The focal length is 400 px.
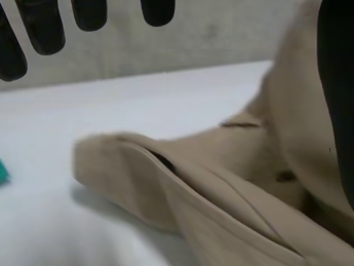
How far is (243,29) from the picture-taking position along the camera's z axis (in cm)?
82.7

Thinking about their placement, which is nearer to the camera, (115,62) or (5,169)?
(5,169)

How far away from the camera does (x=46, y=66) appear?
71.7cm

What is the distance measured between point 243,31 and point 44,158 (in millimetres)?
551

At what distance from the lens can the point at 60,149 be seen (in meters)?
0.428

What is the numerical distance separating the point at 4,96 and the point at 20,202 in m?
0.394

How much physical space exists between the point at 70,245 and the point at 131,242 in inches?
1.66

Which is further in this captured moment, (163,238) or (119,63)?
(119,63)

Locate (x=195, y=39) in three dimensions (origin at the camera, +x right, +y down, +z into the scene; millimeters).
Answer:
(35, -179, 798)

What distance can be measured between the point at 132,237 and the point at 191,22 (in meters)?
0.583

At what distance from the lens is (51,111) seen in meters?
0.565

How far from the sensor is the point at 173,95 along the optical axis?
24.51 inches

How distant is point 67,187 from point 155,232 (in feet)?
0.352

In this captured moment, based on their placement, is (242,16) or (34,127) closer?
(34,127)

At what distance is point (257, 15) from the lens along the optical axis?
0.828m

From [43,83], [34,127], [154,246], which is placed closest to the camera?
[154,246]

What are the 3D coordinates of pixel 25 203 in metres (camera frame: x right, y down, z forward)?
(-0.123, 0.058, 0.320)

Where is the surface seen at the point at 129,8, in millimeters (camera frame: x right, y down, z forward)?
(-85, -220, 737)

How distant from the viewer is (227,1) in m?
0.797

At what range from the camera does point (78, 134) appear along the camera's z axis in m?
0.470

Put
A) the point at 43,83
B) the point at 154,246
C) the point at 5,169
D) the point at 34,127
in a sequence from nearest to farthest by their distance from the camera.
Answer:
the point at 154,246
the point at 5,169
the point at 34,127
the point at 43,83

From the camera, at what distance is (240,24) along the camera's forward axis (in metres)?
0.823

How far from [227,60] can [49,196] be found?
58.2 centimetres
